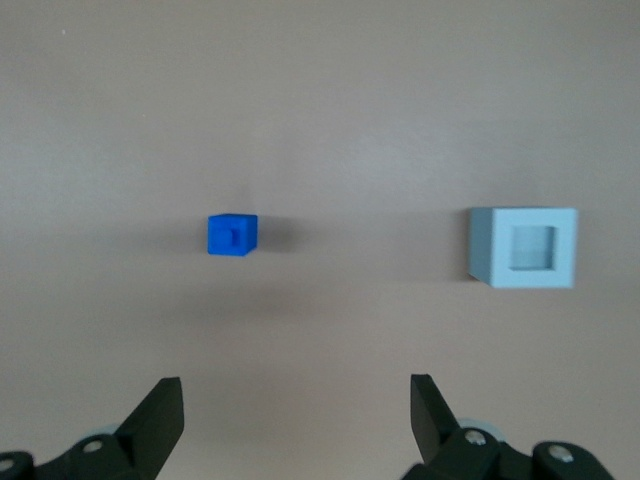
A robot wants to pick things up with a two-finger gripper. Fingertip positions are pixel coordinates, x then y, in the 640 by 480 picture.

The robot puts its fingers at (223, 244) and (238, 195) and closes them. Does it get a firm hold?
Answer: No

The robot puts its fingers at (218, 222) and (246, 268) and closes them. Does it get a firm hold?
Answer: No

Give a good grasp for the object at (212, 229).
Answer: [[206, 233], [259, 234]]

